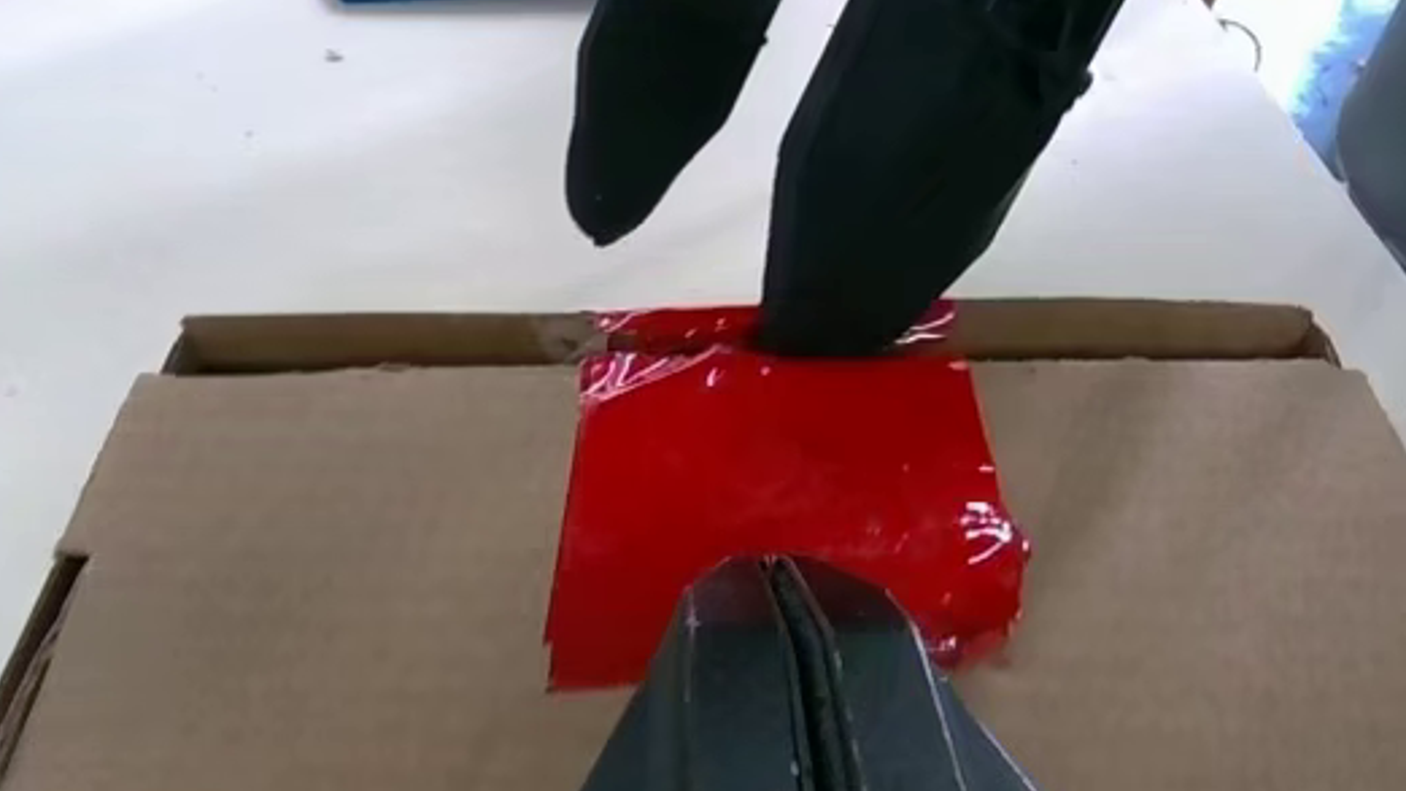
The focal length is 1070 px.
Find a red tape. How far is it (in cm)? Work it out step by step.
Pixel: (775, 484)
Opposite edges: (564, 502), (997, 474)
Span in pixels = sqrt((997 - 564)^2 + (502 - 474)^2) = 434 px
Actual span ≈ 4.7 cm
Distance = focal length * actual span / span in pixels = 1070 * 4.7 / 434 = 11.6 cm
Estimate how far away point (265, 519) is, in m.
0.114
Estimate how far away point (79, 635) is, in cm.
10.6
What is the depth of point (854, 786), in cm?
6.2
